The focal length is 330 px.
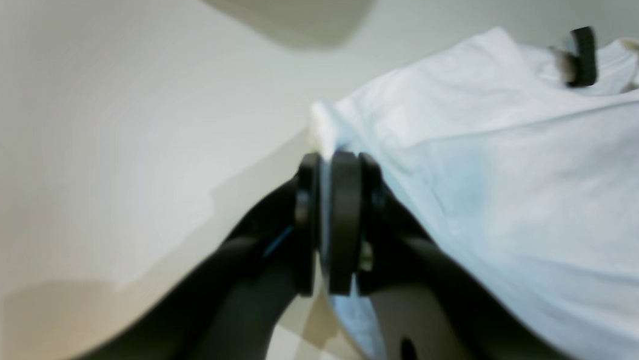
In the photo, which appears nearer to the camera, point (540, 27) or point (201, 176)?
point (201, 176)

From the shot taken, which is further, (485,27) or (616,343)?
(485,27)

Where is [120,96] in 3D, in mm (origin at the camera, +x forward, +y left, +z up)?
(213, 123, 52)

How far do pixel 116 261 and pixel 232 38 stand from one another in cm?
16.0

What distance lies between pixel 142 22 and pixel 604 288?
1.171ft

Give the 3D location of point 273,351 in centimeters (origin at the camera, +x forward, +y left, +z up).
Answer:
(18.2, 2.5, -9.6)

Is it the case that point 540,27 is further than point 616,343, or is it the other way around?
point 540,27

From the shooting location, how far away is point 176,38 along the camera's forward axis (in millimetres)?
231

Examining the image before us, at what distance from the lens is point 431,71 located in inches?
9.10

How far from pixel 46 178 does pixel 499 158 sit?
27.8 centimetres

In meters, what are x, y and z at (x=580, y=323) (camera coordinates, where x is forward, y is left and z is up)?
(0.198, -0.170, -0.093)

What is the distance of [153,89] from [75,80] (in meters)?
0.045

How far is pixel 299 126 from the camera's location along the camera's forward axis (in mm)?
224

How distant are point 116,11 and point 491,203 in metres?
0.282

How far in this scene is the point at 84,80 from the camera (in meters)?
0.214

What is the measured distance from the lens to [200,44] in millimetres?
232

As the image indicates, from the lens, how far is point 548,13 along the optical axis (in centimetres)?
29.2

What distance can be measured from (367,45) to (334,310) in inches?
7.49

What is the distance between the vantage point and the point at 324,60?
0.242 m

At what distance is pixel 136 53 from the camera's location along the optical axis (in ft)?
0.734

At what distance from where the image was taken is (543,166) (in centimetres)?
22.2
